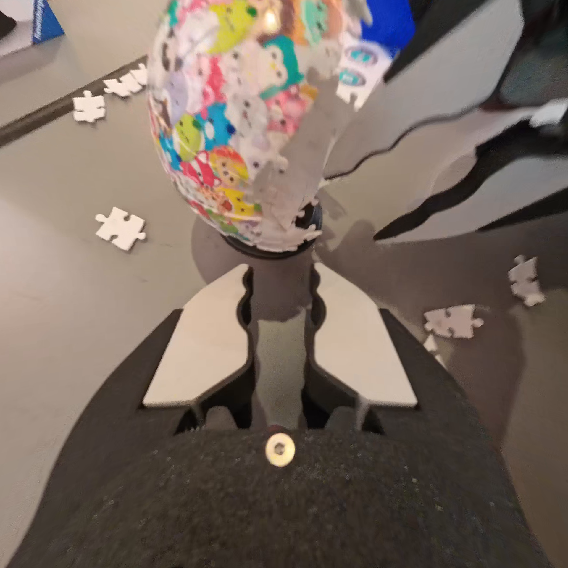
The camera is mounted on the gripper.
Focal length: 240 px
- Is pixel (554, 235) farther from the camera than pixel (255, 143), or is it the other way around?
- pixel (554, 235)
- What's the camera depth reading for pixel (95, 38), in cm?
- 26.8 cm
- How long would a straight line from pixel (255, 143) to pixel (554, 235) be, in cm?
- 30.3 cm
